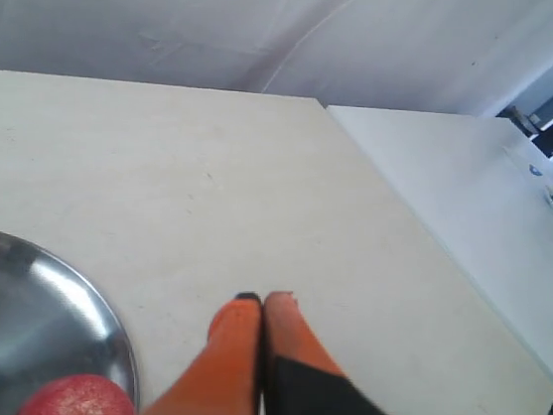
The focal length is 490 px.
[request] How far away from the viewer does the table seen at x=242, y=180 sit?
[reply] Around 26.9 in
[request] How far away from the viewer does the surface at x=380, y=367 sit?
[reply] Around 23.1 in
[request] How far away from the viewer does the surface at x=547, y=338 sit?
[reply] Around 34.4 in
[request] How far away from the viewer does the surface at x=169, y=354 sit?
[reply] Around 17.1 in
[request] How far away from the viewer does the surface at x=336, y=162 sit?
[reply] Around 35.1 in
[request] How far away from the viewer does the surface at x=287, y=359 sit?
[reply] Around 3.4 in
